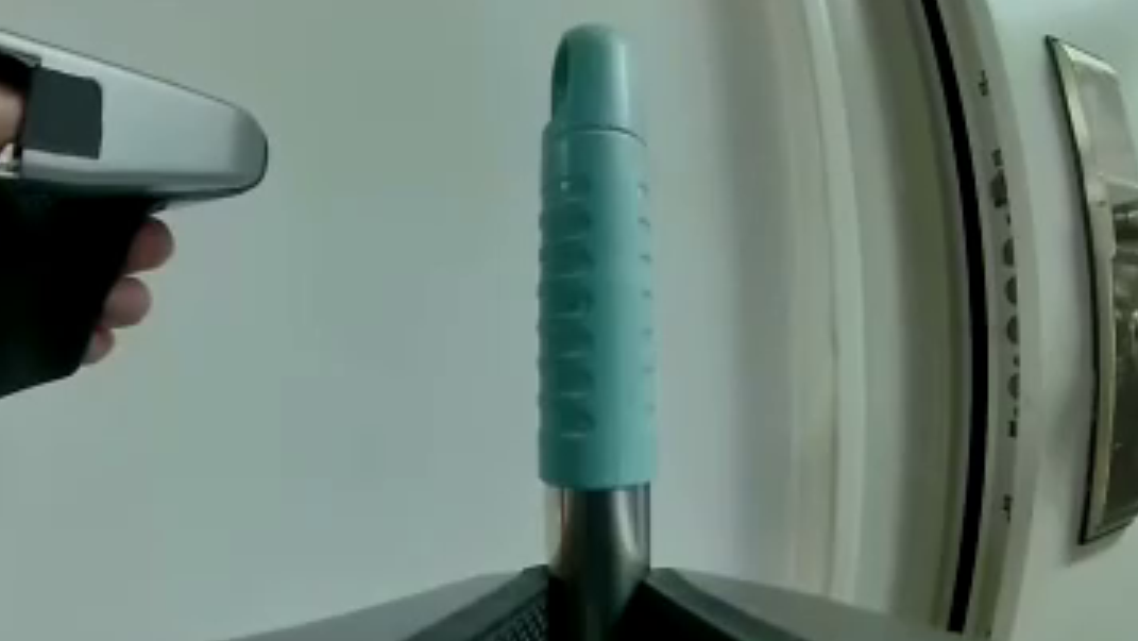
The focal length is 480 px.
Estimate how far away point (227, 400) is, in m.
0.277
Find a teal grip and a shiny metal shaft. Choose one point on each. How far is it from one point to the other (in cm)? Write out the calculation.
Teal grip: at (597, 339), depth ≈ 10.1 cm
Shiny metal shaft: at (604, 527), depth ≈ 9.7 cm
Difference across the image ≈ 4.0 cm
Depth difference = 10.1 - 9.7 = 0.4 cm
Straight-line distance = sqrt(difference across the image^2 + depth difference^2) = sqrt(4.0^2 + 0.4^2) = 4.0 cm
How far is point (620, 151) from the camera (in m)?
0.106
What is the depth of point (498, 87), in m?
0.290
